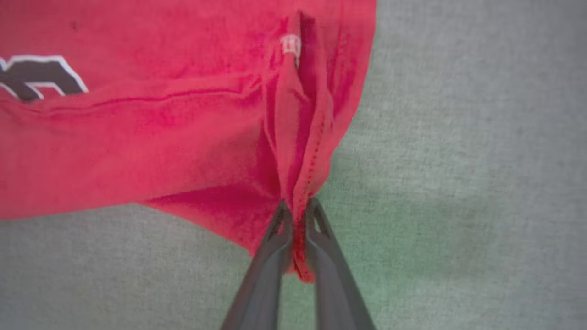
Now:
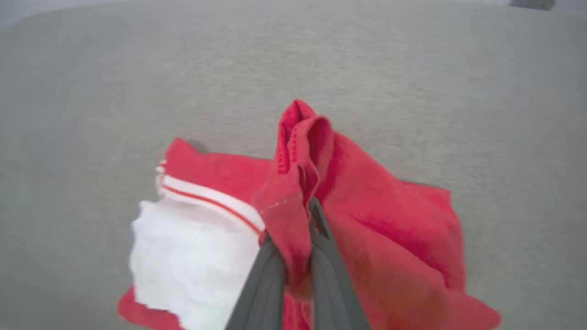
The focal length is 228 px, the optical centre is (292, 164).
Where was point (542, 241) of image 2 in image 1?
[542, 69]
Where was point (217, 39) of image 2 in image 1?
out of view
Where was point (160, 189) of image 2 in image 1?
out of view
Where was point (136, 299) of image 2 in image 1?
out of view
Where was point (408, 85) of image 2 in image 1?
out of view
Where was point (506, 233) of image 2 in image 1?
[494, 60]
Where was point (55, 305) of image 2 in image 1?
out of view
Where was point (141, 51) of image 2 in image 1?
out of view
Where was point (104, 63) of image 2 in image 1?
out of view
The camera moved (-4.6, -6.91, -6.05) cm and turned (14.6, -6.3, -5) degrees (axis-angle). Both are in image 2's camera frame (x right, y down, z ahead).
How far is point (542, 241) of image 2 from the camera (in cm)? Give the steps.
Same point in image 1: (542, 69)
Lens distortion: too large to triangulate
Estimated depth ≈ 16.5 cm
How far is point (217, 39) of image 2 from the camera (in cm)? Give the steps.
Same point in image 1: out of view, so can't triangulate
Estimated depth ≈ 29.0 cm
